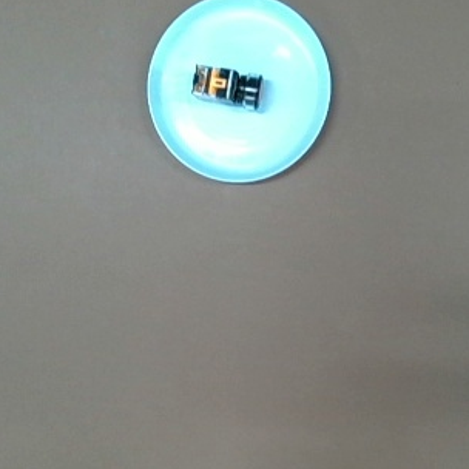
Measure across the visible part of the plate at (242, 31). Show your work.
True size ~ 18.4 cm
Edge pixels: (148, 87), (330, 87)
Apparent size = 330 - 148 = 182 px
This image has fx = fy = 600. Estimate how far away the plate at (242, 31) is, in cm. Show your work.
Distance = focal length * true size / apparent size = 600 * 18.4 / 182 = 60.7 cm
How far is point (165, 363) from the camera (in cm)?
65.8
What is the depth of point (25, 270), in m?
0.655
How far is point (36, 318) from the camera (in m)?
0.661
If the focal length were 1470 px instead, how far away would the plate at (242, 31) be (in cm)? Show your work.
Distance = focal length * true size / apparent size = 1470 * 18.4 / 182 = 148.6 cm
